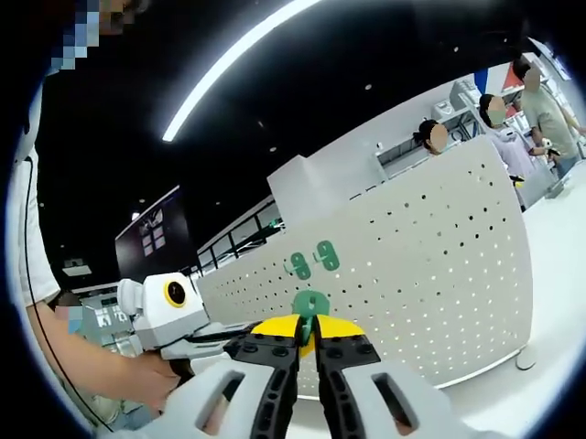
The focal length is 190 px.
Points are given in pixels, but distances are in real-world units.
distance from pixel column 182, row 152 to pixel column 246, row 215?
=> 2.26 m
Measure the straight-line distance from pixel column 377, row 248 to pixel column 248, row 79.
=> 2.22 m
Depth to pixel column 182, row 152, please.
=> 2.08 m
